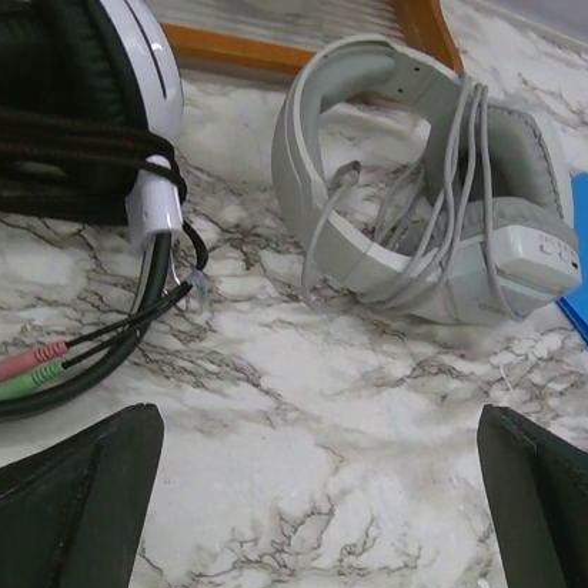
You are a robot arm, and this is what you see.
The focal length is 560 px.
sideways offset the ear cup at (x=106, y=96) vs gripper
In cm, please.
Maybe 9.3 centimeters left.
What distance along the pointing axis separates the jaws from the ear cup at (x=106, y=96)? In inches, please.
5.9 inches ahead.
